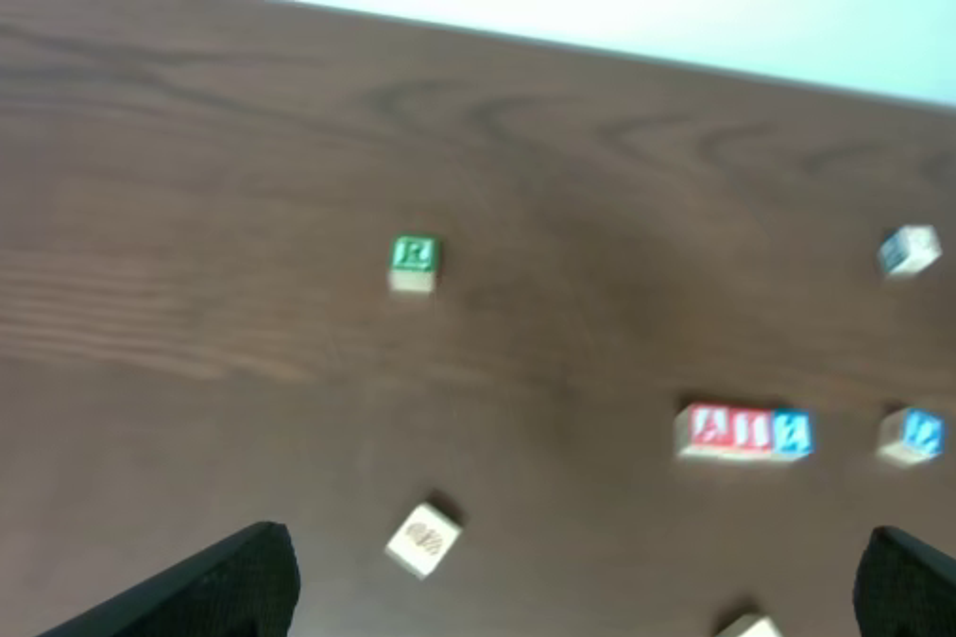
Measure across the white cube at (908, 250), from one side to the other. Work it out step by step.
Actual size ≈ 4.3 cm
Opposite edges: (901, 227), (916, 272)
Size in the image = √((916 − 901)² + (272 − 227)²) = 47 px
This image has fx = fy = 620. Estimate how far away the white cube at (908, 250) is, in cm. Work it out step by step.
Distance = focal length × actual size ÷ size in the image = 620 × 4.3 ÷ 47 = 56.7 cm
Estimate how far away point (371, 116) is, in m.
0.513
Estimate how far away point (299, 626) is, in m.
0.365
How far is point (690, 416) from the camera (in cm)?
43.1
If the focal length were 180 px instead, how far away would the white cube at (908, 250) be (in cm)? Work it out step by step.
Distance = focal length × actual size ÷ size in the image = 180 × 4.3 ÷ 47 = 16.5 cm
